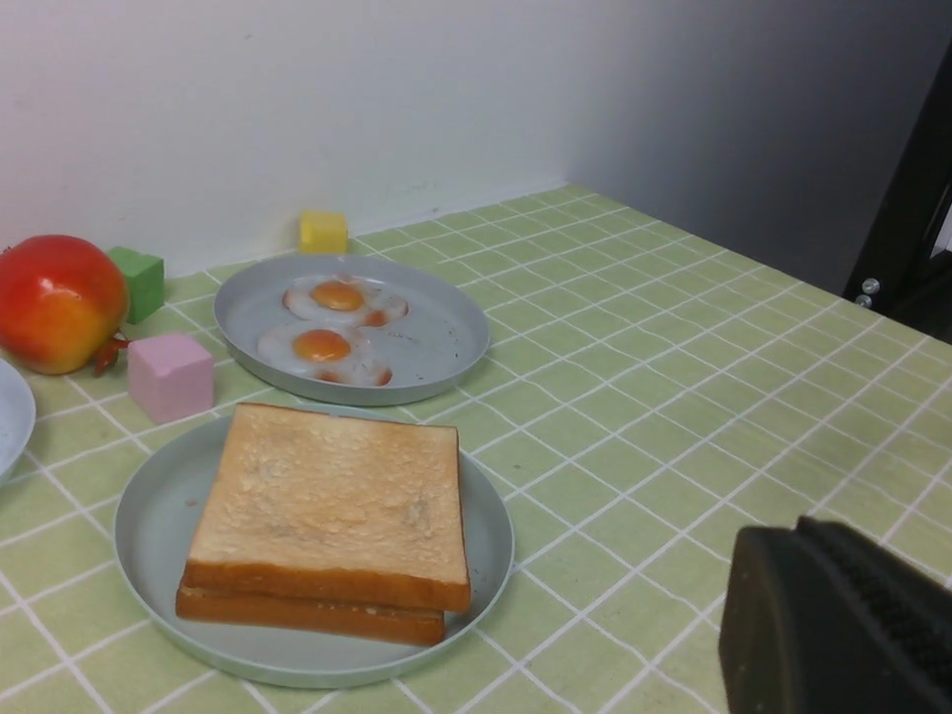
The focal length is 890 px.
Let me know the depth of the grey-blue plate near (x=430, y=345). 61.1 cm
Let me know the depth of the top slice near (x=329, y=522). 37.8 cm
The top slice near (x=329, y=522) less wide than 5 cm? no
